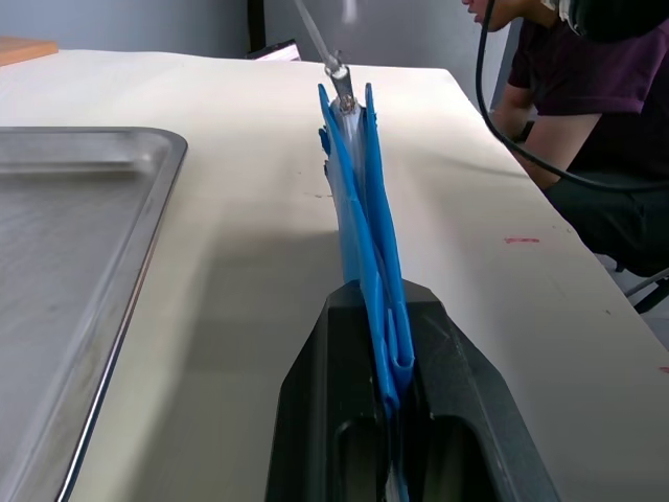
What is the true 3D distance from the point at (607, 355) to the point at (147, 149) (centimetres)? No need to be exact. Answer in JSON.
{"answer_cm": 29}
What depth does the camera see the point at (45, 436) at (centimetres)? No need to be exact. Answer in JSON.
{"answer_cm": 12}
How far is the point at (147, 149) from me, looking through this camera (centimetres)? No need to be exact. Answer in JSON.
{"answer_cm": 28}
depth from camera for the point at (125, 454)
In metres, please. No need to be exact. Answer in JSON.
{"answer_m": 0.13}
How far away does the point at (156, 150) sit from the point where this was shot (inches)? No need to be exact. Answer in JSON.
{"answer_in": 11}
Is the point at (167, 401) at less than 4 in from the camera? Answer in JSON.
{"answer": false}
